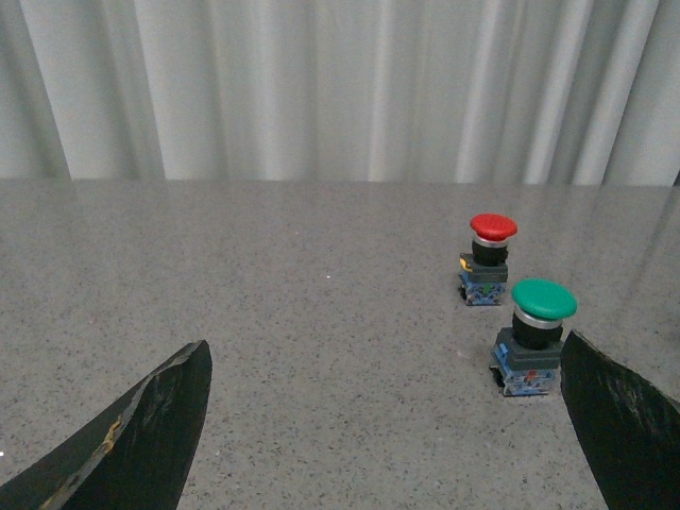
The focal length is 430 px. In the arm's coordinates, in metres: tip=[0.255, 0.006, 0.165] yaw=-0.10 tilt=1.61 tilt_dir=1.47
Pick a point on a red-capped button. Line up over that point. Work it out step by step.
Red-capped button: at (492, 227)
Spot straight below the gripper: below the image
Error right in the image ≈ 0.119 m
Error up in the image ≈ 0.242 m
Image right, in the arm's axes = (cos(yaw), sin(yaw)) = (cos(-0.10), sin(-0.10)) = (0.995, -0.100)
Image up, in the arm's axes = (-sin(yaw), cos(yaw)) = (0.100, 0.995)
Move = error right × image right + error up × image up = 0.119 × (0.995, -0.100) + 0.242 × (0.100, 0.995) = (0.143, 0.229) m
Goal = tip + move = (0.255, 0.006) + (0.143, 0.229) = (0.398, 0.235) m
Distance to move = √(0.143² + 0.229²) = 0.270 m
Already lined up (within 0.02 m)? 0.270 ≥ 0.02, so no
